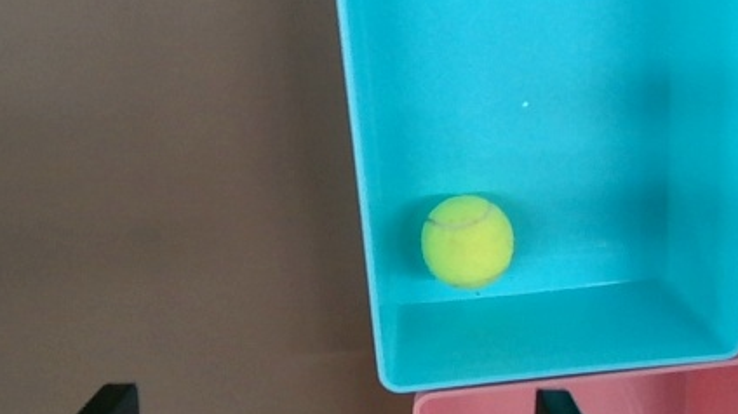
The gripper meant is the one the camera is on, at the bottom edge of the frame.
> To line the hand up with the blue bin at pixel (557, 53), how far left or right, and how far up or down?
13.7 cm right, 9.8 cm up
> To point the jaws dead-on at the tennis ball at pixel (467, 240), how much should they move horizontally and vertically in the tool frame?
6.8 cm right, 3.1 cm down
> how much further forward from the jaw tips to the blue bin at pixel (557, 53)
about 33.5 cm
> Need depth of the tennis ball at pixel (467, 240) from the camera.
about 46.2 cm
